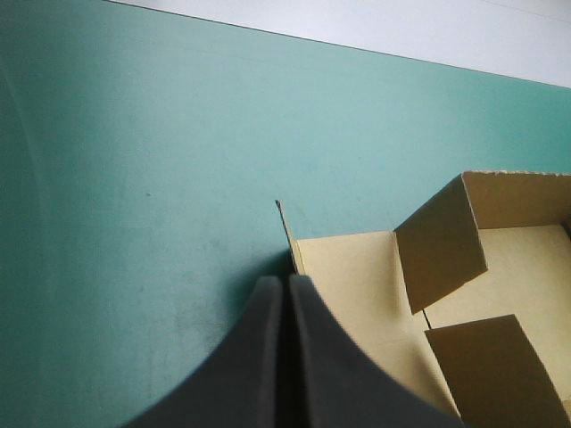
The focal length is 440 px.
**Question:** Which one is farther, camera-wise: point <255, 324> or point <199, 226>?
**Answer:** I'd go with point <199, 226>.

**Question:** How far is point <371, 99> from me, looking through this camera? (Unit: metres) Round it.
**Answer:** Its depth is about 0.55 metres.

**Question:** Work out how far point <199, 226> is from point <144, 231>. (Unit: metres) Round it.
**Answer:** 0.05 metres or so.

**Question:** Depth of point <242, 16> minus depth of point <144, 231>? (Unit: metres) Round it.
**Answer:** 0.18 metres.

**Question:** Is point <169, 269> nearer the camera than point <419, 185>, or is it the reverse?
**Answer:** Point <169, 269>, by the look of it.

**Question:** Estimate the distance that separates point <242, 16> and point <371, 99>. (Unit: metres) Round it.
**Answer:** It comes to 0.19 metres.

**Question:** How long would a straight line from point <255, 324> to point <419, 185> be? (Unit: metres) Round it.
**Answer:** Straight line: 0.45 metres.

